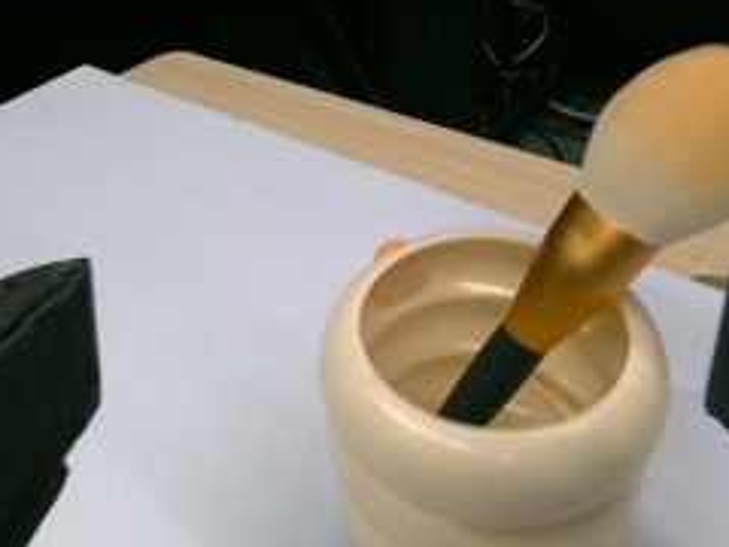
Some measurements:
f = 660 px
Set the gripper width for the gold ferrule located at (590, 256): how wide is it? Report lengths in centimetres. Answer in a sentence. My estimate is 2.3 cm.
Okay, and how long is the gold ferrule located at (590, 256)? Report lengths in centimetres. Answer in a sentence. It comes to about 4.6 cm.
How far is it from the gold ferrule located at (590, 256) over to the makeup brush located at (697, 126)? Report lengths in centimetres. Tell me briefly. Just about 4.3 cm.
